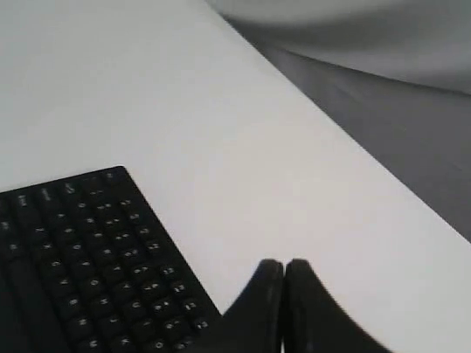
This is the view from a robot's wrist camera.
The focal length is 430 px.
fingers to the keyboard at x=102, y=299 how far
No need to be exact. 26 centimetres
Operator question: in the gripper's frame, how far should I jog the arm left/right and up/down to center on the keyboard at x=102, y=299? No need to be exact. 13 centimetres left and 12 centimetres down
